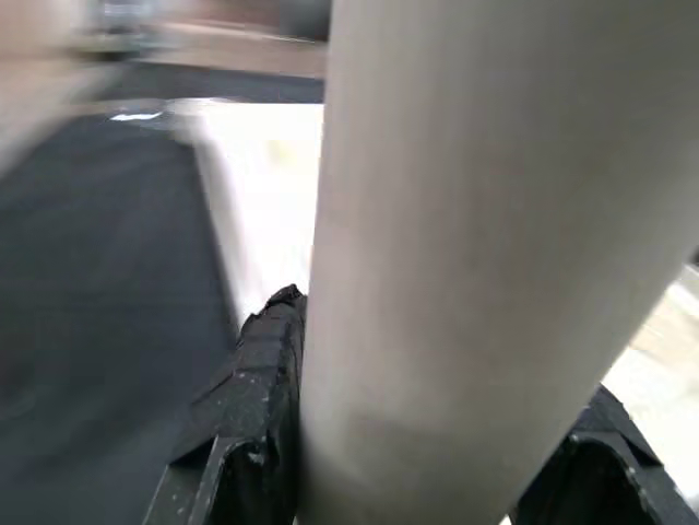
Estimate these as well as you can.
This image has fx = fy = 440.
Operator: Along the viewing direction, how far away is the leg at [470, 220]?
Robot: It's roughly 1.9 inches from the lens.
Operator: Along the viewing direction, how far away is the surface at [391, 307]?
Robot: It's roughly 2.1 inches from the lens.
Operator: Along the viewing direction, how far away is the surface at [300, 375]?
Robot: It's roughly 2.7 inches from the lens.
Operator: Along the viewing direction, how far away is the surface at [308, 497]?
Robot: It's roughly 2.6 inches from the lens.
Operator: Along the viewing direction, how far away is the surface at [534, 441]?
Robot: It's roughly 2.2 inches from the lens.
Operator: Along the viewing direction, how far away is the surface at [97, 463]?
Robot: It's roughly 7.7 inches from the lens.
